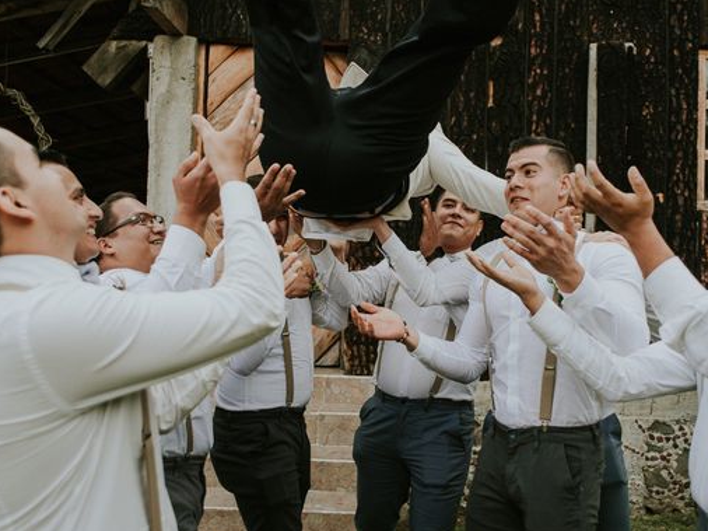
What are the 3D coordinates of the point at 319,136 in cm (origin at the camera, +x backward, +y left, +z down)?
(-295, 12, -45)

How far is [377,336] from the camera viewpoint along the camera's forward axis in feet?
11.1

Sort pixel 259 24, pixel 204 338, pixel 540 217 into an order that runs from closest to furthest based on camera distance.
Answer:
pixel 204 338 < pixel 540 217 < pixel 259 24

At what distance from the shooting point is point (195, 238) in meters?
2.42

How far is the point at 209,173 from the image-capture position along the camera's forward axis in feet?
7.31

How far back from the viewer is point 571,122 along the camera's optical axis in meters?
6.37

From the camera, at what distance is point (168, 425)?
219 centimetres

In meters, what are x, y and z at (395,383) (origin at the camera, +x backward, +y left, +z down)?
(-4.40, -0.21, 0.61)

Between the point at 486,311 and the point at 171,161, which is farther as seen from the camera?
the point at 171,161

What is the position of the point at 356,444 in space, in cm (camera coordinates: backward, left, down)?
(-443, -1, 93)

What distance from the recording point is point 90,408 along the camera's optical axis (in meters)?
1.79

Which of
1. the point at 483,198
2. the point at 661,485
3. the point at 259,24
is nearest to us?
the point at 259,24

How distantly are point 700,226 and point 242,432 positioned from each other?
13.1ft

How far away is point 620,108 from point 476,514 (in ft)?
13.5

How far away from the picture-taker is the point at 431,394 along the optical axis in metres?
4.30

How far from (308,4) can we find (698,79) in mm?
4363

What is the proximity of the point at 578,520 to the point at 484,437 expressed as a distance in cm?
51

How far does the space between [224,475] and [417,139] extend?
1.90 m

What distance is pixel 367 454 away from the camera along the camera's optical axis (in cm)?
434

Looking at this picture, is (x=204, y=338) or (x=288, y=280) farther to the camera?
(x=288, y=280)

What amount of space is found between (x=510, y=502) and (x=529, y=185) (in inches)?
48.0

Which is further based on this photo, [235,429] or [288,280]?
[235,429]

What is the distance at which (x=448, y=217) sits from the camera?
15.2 ft
